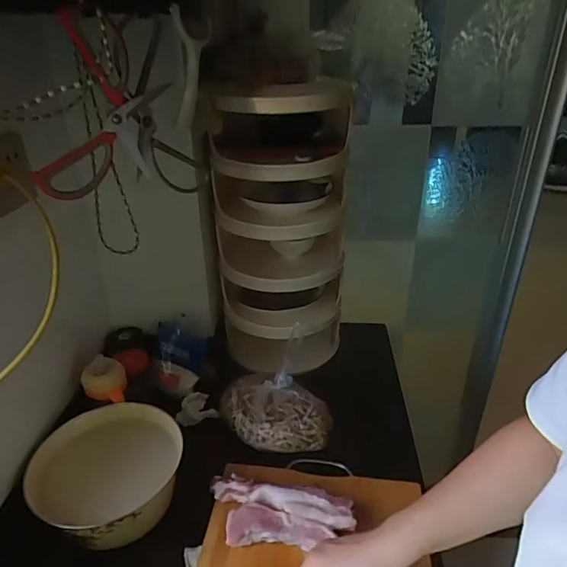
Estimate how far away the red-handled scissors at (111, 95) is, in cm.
52.2
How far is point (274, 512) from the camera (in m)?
0.60
